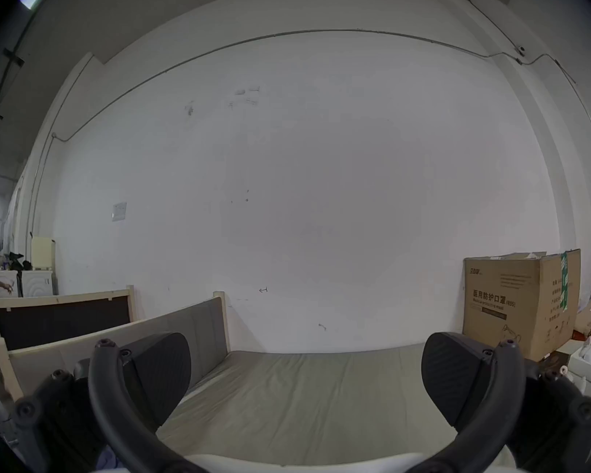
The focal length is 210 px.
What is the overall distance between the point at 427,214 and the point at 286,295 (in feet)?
3.206

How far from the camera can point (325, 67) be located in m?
1.287

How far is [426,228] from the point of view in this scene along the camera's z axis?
1078 millimetres

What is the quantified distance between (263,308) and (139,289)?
1063 mm

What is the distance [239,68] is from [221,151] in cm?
90.3

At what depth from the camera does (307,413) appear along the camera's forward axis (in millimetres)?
561

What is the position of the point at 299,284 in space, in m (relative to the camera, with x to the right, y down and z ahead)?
(0.022, 0.275, 1.156)

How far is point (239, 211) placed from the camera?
4.108ft

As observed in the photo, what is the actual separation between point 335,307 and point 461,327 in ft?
2.916

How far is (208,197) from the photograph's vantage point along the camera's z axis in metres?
1.296

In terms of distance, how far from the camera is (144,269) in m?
1.326

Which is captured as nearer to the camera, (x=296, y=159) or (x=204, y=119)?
(x=296, y=159)

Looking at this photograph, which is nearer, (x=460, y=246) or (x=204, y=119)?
(x=460, y=246)

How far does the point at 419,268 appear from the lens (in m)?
1.064

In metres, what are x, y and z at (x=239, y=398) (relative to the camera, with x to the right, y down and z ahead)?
(-0.234, 0.653, 0.651)

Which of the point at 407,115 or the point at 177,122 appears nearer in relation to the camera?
the point at 407,115

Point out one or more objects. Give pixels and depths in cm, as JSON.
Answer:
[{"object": "sheet", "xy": [297, 391], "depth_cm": 70.6}]

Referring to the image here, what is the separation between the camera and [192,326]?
83.6cm
